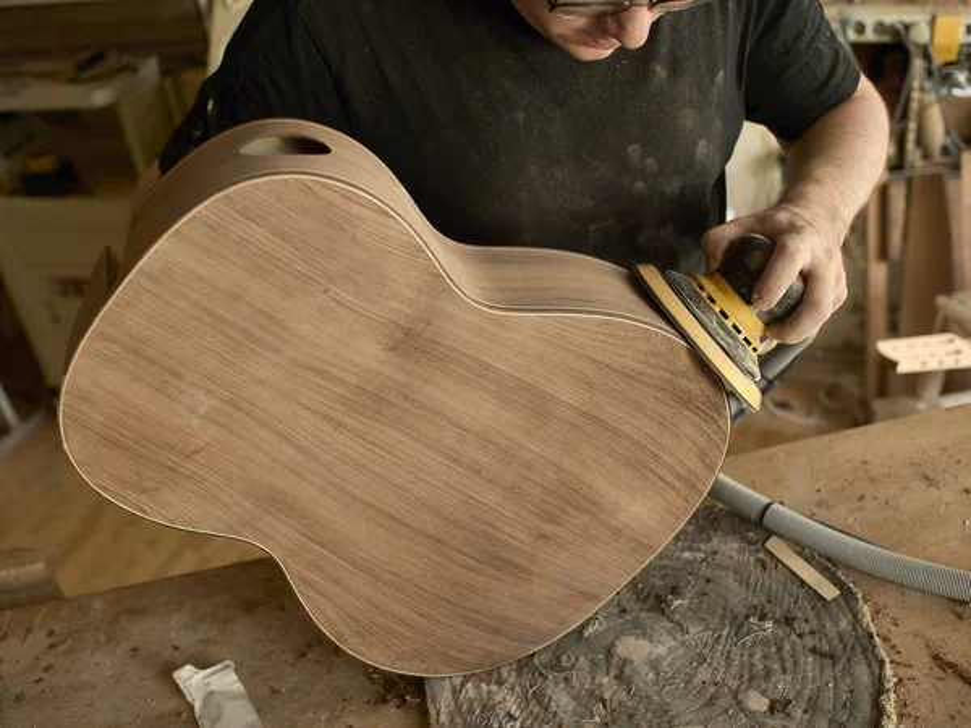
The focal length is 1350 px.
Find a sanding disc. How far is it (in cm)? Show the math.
Position in the image: (699, 337)
Edge pixels: (640, 266), (759, 408)
Size in pixels = √((759 − 640)² + (408 − 266)²) = 185 px
True size ≈ 14.4 cm
Depth = focal length × true size ÷ size in pixels = 1350 × 14.4 ÷ 185 = 105.1 cm
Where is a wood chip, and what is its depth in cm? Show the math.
Position in the image: (801, 568)
Edge pixels: (769, 539), (835, 597)
Size in pixels = √((835 − 769)² + (597 − 539)²) = 88 px
True size ≈ 7.7 cm
Depth = focal length × true size ÷ size in pixels = 1350 × 7.7 ÷ 88 = 118.1 cm
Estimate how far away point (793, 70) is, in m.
1.25
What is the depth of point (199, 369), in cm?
95.8
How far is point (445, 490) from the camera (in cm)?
106.2
